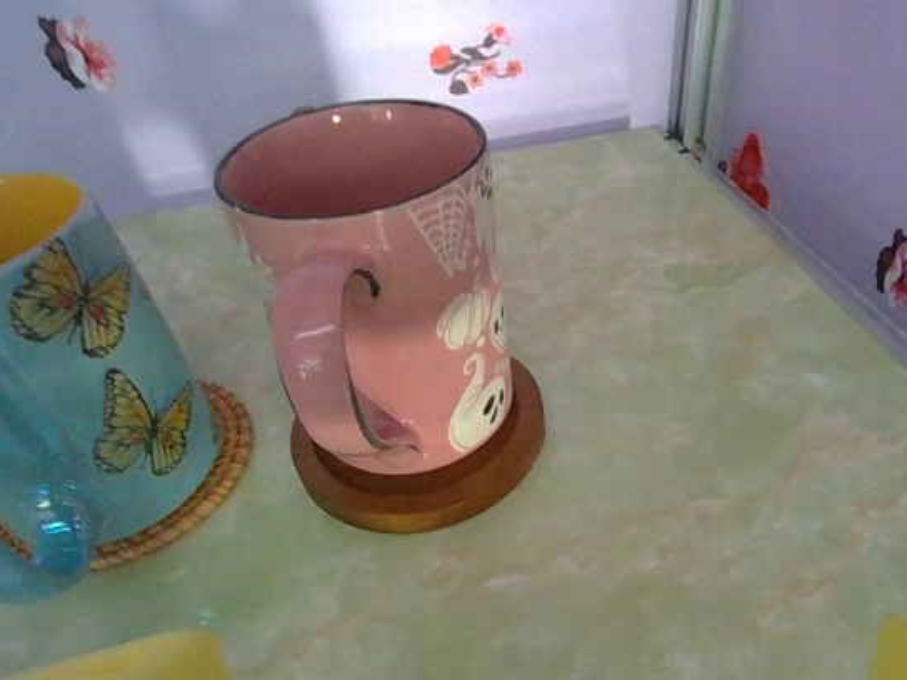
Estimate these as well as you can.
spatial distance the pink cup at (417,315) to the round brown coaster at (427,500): 7.9 cm
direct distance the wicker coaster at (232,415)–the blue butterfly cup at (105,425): 8.4 cm
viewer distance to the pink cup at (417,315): 20.5 cm
